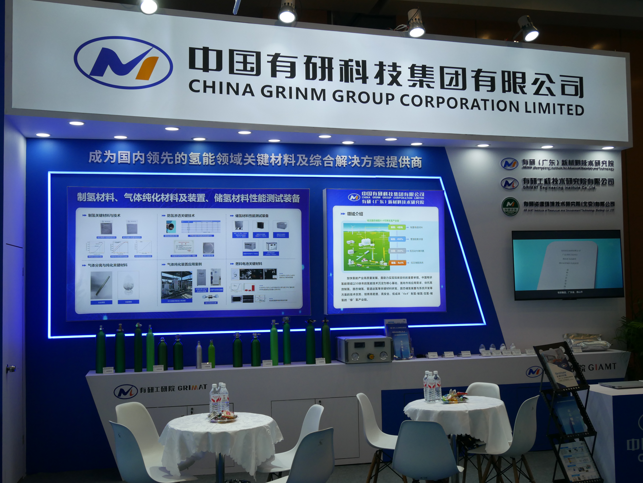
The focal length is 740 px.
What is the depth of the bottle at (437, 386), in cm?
571.2
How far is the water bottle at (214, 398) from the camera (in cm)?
515.2
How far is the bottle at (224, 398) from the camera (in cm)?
516.6
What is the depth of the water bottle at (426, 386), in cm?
571.8
